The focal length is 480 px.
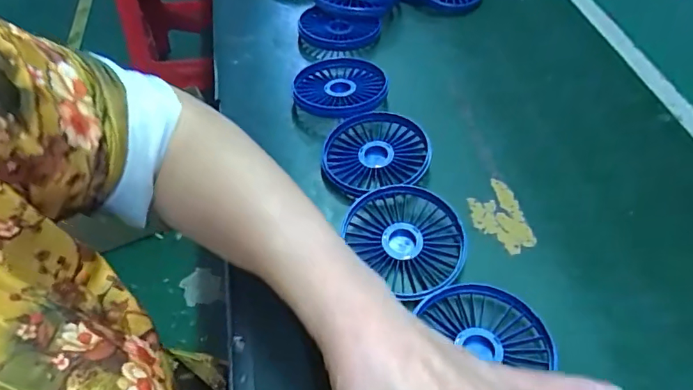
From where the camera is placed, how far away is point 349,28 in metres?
0.517

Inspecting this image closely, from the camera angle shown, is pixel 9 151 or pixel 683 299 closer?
pixel 9 151

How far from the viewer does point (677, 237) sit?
36.7 centimetres

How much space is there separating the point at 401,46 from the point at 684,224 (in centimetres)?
30.4

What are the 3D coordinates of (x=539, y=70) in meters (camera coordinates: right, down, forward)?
(0.196, -0.126, 0.488)

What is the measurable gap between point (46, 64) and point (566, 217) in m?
0.363

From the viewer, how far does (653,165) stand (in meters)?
0.420

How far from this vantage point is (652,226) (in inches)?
14.78

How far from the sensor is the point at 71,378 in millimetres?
179

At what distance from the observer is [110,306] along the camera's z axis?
224mm

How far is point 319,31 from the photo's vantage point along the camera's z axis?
1.700ft

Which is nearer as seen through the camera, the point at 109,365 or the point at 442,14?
the point at 109,365

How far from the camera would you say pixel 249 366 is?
0.299 m

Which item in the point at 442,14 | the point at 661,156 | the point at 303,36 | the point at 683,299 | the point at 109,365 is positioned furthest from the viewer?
the point at 442,14

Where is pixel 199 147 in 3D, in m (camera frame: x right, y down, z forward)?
(-0.087, -0.028, 0.288)

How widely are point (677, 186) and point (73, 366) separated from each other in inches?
17.58

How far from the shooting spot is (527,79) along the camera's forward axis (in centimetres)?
47.7

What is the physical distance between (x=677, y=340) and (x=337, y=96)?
1.045 feet

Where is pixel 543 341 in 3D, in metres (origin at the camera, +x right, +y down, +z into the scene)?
(0.122, 0.091, 0.295)

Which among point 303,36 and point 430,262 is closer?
point 430,262

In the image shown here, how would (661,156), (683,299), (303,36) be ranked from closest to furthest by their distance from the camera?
(683,299) → (661,156) → (303,36)

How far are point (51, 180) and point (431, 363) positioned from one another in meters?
0.192

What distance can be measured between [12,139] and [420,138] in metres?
0.286
